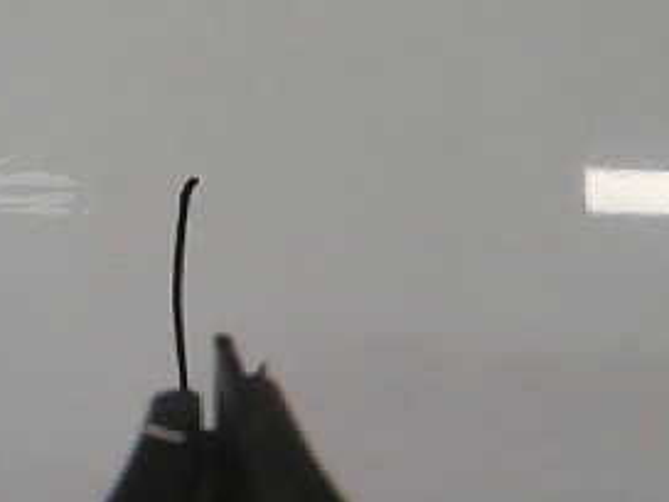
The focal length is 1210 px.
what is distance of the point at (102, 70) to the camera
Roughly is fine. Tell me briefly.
Close to 441 millimetres.
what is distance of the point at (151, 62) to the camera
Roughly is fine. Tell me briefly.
Close to 436 millimetres.
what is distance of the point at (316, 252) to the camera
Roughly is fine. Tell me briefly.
Close to 415 millimetres.
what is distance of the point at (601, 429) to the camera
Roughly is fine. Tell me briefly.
Close to 388 millimetres.
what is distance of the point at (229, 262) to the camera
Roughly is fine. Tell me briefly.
Close to 423 millimetres.
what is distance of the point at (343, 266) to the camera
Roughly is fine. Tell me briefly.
Close to 412 millimetres.
